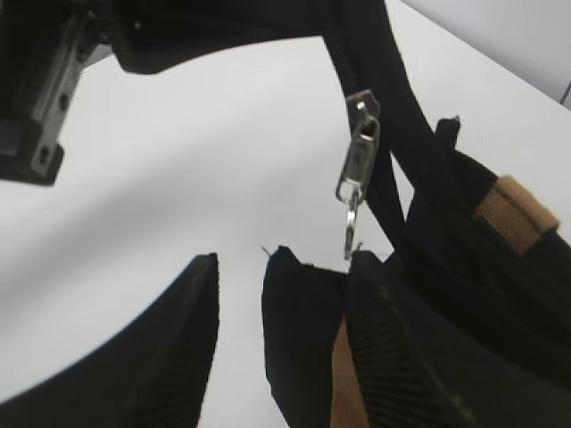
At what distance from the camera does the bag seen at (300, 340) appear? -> Maybe 18.0 cm.
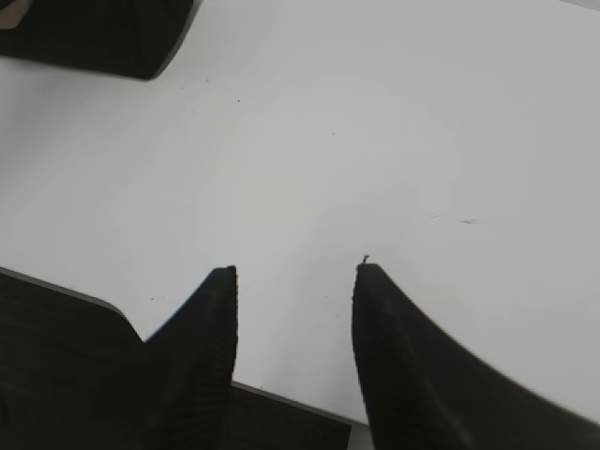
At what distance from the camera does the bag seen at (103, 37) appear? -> Maybe 41.5 cm.
